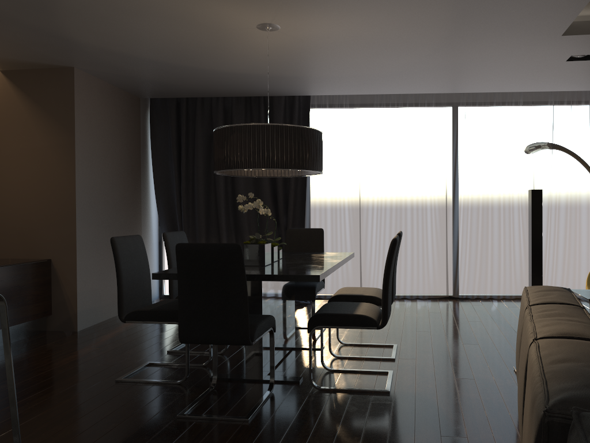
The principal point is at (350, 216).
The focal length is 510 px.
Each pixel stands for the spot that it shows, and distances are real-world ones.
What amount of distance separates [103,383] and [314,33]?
2.91 m

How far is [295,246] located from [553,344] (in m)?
3.38

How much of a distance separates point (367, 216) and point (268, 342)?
10.6ft

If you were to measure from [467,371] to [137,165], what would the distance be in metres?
4.50

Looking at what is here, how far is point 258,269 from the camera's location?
127 inches

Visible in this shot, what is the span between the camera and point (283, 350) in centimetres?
389

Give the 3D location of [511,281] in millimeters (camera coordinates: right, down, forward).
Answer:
(2023, 822, 6387)

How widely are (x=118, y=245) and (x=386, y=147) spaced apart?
3.82 meters

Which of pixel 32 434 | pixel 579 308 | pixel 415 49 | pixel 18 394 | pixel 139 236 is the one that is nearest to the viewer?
pixel 579 308

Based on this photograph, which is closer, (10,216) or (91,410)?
(91,410)

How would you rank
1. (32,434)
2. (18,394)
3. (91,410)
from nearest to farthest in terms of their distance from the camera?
(32,434), (91,410), (18,394)

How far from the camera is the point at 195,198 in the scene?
6.28 meters

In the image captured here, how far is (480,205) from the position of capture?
252 inches

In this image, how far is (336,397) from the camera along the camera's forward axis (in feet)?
10.1

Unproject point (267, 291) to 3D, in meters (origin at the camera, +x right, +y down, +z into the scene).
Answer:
(-0.57, 0.51, 3.48)

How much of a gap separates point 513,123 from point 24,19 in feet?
17.0

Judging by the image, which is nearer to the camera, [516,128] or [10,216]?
[10,216]

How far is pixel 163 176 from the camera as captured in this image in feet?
21.2

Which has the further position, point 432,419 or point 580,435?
point 432,419

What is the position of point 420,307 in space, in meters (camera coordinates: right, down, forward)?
(0.81, 1.06, 5.90)

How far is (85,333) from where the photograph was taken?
473 centimetres

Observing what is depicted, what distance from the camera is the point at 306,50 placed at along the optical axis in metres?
4.32

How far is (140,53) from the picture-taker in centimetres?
440
